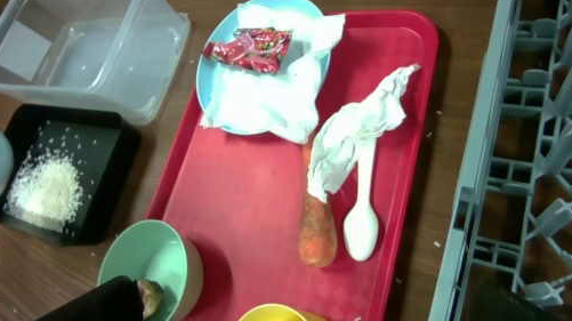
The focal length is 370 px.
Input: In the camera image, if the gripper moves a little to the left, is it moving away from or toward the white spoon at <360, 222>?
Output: away from
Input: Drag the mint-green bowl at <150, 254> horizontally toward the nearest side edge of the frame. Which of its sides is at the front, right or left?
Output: left
